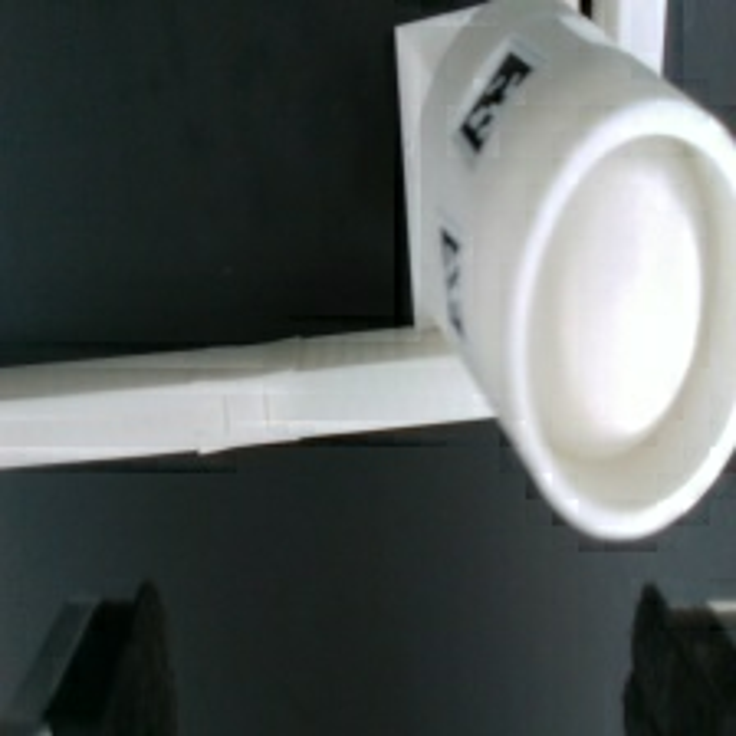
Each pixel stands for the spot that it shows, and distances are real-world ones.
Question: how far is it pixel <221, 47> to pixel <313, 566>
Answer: 6.7 in

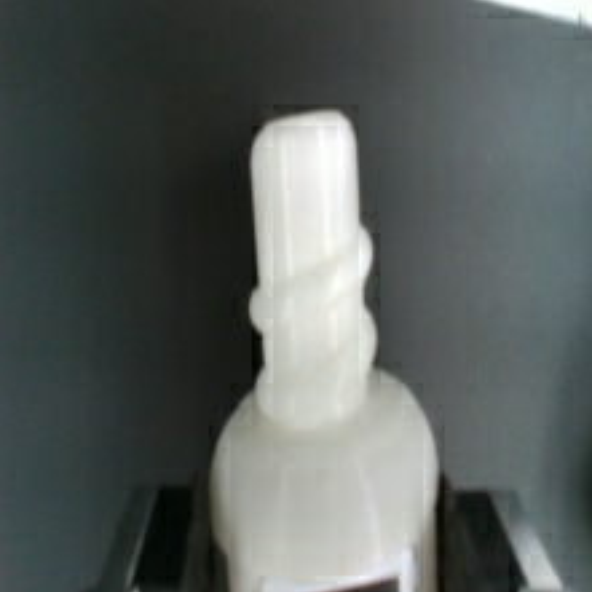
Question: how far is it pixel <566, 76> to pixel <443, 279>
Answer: 1.7 in

